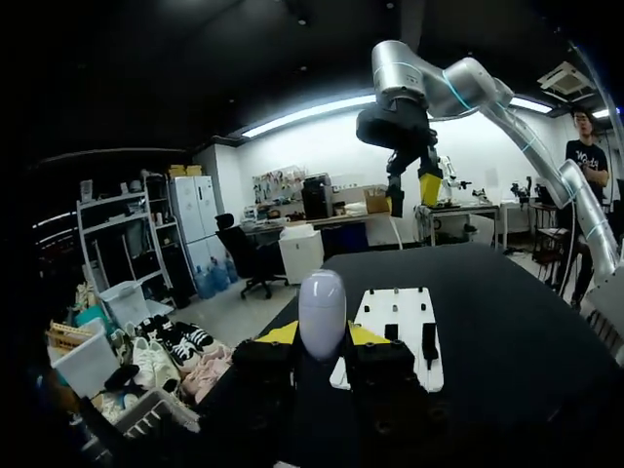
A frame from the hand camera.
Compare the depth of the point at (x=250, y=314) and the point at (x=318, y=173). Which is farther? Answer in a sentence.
Of the point at (x=250, y=314) and the point at (x=318, y=173), the more distant from the viewpoint is the point at (x=318, y=173).

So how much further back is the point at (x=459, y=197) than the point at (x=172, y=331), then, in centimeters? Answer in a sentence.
The difference in camera distance, the point at (x=459, y=197) minus the point at (x=172, y=331), is 173.0 cm.

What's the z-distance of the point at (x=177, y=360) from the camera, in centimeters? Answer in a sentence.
Looking through the camera, the point at (x=177, y=360) is about 54.6 cm away.

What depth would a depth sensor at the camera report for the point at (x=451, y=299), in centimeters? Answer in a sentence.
The z-distance from the camera to the point at (x=451, y=299) is 38.9 cm.

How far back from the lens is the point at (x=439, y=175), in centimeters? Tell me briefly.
The point at (x=439, y=175) sits 21.0 cm from the camera.

